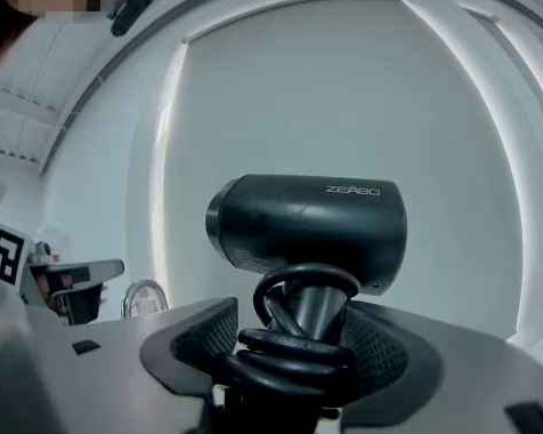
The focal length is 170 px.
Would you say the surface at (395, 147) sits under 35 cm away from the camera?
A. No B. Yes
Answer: A.
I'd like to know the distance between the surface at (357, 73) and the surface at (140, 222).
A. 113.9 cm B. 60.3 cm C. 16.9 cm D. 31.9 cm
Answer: A.
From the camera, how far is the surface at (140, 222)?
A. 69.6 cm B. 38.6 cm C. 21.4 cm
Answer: A.
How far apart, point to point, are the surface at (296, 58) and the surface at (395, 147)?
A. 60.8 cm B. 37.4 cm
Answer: A.
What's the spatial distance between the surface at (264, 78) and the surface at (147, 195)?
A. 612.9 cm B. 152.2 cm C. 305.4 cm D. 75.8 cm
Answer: D.
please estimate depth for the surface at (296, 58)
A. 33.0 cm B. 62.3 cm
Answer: B.
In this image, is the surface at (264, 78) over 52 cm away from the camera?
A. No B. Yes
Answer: B.
